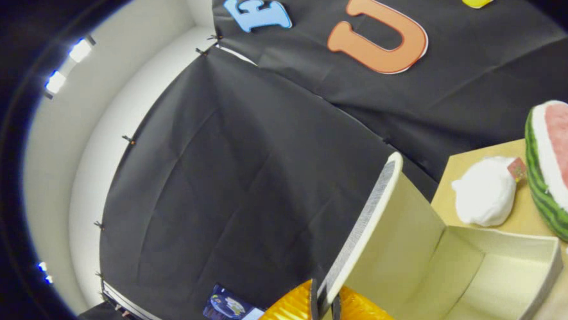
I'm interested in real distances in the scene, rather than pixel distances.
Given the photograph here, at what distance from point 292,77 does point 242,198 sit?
73.3 cm

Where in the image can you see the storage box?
(479,275)

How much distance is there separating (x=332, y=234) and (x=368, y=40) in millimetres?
927

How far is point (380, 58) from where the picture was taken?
55.8 cm

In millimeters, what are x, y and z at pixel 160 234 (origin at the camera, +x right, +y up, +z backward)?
(-731, -424, -933)

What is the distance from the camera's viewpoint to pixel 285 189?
3.094ft

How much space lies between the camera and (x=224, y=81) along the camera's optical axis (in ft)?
3.593

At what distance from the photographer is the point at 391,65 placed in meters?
0.551

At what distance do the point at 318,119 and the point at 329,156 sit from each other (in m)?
0.207

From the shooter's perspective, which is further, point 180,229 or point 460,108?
point 180,229

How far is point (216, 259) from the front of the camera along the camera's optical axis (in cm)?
89.6

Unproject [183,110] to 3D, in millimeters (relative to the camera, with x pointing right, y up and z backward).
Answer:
(-619, 358, -1109)

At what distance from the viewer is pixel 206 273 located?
878 millimetres

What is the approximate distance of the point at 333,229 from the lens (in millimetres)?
874

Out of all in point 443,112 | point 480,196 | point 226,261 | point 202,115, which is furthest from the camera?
point 202,115

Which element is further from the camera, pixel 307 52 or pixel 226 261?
pixel 226 261

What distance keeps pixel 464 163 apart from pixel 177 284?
5.095 ft

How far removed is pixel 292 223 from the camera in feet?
2.995
